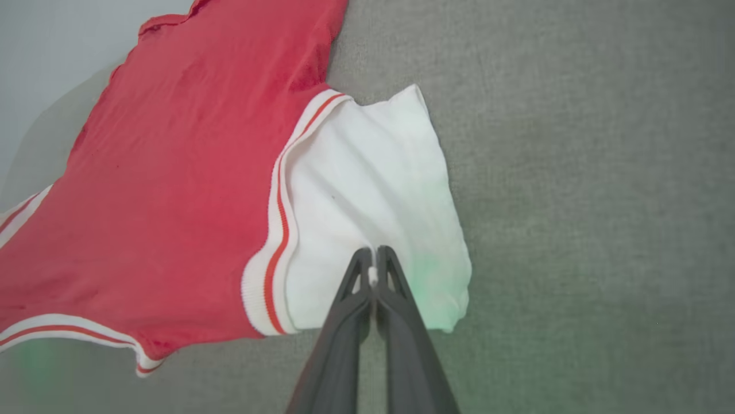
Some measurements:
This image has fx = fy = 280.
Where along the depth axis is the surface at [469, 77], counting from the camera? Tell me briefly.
The surface at [469, 77] sits about 17.4 cm away.
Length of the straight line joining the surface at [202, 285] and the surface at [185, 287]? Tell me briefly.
I get 1.8 cm.
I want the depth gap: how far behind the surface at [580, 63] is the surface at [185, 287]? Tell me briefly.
3.5 cm more distance.
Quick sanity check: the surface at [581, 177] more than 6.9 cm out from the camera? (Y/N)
Y.
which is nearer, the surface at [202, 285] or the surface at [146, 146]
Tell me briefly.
It's the surface at [202, 285].
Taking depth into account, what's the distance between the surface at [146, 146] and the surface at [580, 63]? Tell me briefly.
Roughly 33.4 cm in a straight line.
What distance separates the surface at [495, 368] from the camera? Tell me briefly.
I'd say 13.5 cm.
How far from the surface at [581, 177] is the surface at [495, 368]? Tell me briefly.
Straight line: 10.2 cm.
